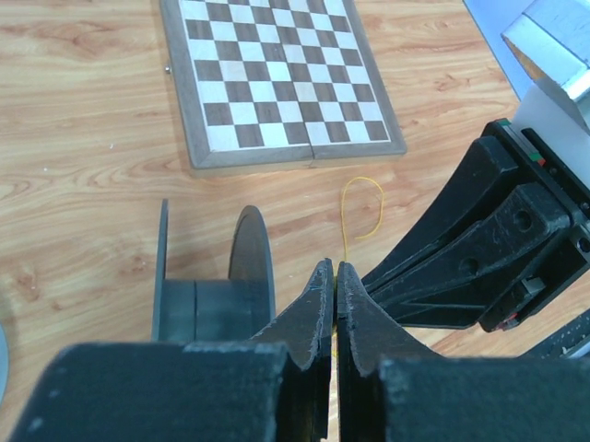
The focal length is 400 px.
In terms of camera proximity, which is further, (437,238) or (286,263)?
(286,263)

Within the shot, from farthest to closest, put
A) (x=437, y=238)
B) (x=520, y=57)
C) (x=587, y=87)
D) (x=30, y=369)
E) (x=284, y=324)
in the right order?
(x=30, y=369) > (x=437, y=238) > (x=520, y=57) > (x=587, y=87) > (x=284, y=324)

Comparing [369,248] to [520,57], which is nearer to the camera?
[520,57]

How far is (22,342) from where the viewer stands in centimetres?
36.6

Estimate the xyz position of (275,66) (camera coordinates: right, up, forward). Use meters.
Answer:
(-0.024, 0.200, 0.522)

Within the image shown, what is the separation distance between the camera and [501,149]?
0.530 feet

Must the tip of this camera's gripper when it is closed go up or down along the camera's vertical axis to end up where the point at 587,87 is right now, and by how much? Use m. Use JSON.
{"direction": "up", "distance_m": 0.060}

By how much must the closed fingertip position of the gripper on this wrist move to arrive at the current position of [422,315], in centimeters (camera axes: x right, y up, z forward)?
(5.4, -3.2, 6.1)

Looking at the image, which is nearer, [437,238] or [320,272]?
[320,272]

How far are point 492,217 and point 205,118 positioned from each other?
0.375 metres

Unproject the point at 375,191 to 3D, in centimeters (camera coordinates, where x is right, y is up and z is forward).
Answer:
(11.0, 4.0, 53.0)

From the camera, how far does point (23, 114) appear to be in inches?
17.18

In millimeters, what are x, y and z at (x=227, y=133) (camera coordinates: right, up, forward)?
(-76, 99, 468)

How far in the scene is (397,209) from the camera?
0.530 metres

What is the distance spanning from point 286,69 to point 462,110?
1.027 ft

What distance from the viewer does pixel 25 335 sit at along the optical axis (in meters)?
0.368

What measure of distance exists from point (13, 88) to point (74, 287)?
0.222m

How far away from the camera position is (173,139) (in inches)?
18.65

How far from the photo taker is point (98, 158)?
44.2 centimetres

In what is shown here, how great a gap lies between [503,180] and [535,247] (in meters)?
0.030

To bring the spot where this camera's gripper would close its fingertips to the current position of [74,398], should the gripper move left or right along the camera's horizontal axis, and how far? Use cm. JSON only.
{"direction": "left", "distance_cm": 3.3}

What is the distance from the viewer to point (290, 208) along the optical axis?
0.485 m

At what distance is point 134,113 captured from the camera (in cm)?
47.1

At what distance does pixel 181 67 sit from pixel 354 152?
0.754 feet

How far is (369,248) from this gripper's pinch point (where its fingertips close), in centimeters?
35.7

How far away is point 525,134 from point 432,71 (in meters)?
0.548

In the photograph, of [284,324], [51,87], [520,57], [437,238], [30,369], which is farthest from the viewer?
[51,87]
